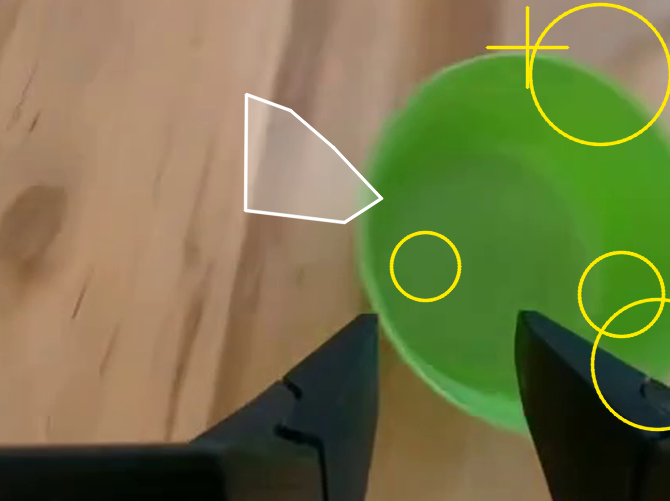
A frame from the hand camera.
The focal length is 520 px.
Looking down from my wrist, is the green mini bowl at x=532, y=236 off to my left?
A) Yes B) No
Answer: B)
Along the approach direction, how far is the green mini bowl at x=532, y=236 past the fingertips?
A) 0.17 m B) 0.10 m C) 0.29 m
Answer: B)
